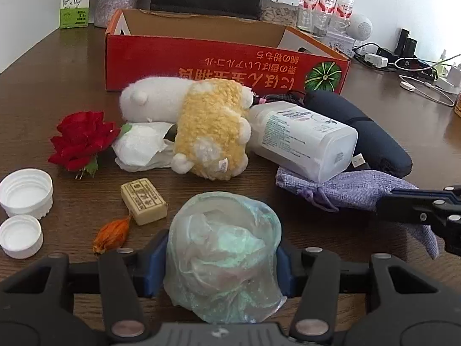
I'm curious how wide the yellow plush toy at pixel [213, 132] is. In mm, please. Roughly 57mm
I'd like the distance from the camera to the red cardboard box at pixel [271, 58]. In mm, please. Roughly 385mm
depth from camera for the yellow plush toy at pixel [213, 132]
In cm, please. Roughly 22.5cm
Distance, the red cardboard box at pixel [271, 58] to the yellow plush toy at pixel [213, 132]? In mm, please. Roughly 206mm
